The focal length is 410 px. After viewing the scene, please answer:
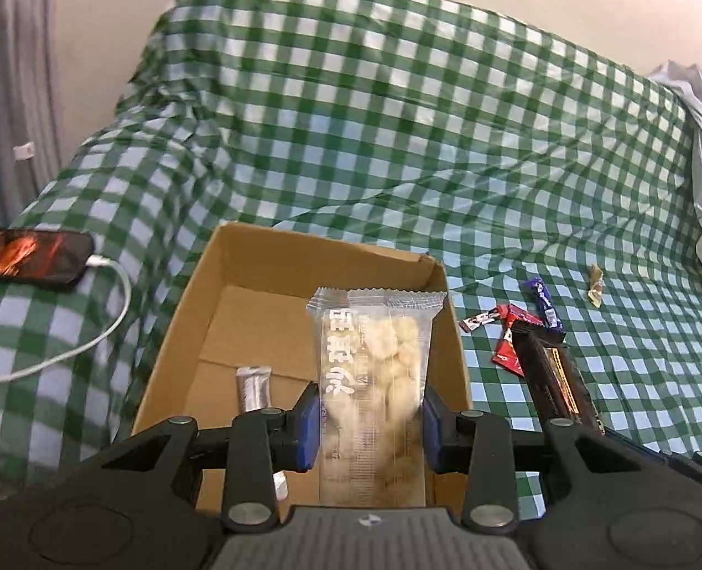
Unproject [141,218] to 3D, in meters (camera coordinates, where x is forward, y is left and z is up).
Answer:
(0.479, 0.272, 0.087)

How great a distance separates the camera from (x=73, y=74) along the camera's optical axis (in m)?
0.761

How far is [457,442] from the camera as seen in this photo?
0.321 ft

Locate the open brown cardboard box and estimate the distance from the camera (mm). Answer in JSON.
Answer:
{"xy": [193, 312], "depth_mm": 419}

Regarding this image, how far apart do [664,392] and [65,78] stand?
4.876 feet

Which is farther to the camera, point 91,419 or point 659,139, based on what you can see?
point 659,139

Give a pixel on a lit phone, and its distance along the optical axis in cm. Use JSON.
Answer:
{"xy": [27, 251], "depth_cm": 33.0}

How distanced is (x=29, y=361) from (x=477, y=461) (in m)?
0.363

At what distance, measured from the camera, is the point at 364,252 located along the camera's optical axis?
20.11 inches

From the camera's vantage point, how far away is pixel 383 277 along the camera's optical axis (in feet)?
1.753

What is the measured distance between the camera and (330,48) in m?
0.646

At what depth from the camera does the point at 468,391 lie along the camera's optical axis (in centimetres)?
36.5

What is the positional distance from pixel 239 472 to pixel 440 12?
795 millimetres

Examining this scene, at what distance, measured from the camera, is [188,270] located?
605mm

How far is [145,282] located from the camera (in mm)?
461

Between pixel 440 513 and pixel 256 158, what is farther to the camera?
pixel 256 158

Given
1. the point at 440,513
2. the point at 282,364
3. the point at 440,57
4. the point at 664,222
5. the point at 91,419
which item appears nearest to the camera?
the point at 440,513

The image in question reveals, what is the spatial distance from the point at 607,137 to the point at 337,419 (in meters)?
0.901

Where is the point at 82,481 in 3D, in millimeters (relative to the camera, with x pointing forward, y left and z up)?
(59, 52, -37)
